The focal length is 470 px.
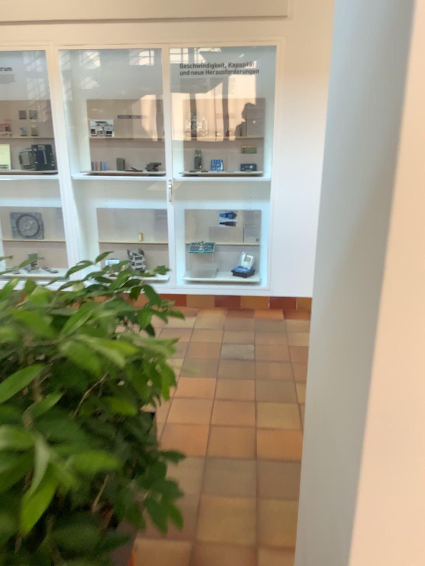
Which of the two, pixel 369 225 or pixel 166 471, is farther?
pixel 166 471

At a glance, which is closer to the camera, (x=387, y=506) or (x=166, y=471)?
(x=387, y=506)

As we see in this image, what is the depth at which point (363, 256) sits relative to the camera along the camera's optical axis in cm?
68

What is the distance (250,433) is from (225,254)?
2.20 m

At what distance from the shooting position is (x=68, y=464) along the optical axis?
0.74 meters

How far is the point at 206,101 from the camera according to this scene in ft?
13.2

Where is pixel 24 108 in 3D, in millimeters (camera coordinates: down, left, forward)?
(-1510, 1677, 4180)

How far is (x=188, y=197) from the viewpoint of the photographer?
429 centimetres

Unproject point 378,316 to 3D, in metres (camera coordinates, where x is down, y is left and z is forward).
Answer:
(0.05, -0.22, 0.60)

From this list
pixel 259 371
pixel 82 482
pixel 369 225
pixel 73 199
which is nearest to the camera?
pixel 369 225

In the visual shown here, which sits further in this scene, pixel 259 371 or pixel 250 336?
pixel 250 336

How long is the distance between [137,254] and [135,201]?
20.0 inches

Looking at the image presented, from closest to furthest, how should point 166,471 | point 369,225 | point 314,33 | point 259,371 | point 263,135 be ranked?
point 369,225
point 166,471
point 259,371
point 314,33
point 263,135

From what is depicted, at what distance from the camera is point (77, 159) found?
4254mm

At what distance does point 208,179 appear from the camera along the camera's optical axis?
400cm

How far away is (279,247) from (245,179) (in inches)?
25.7

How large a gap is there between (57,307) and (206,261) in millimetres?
3272

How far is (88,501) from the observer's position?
105 centimetres

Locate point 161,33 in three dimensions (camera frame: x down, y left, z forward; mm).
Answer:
(-1850, 379, 3541)

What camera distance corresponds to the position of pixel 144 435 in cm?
129

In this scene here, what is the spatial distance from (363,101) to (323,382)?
0.58m

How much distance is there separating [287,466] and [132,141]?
3069mm

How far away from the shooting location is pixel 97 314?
1067 mm
